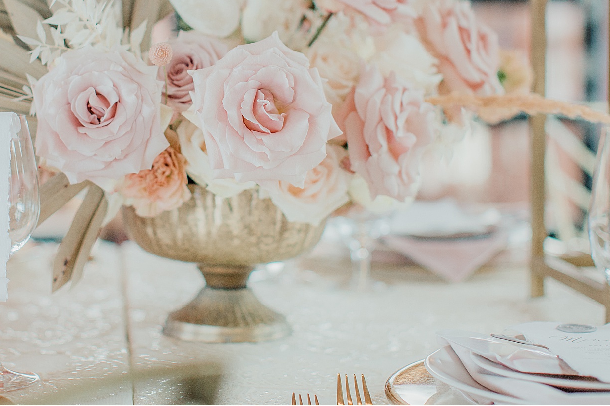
> is the gold footed bowl vase thinner than 4 inches across
Answer in JSON.
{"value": false}
> what depth is the stemmed water goblet at (18, 238) at
Give it in inches. Answer in JSON.
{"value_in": 38.5}
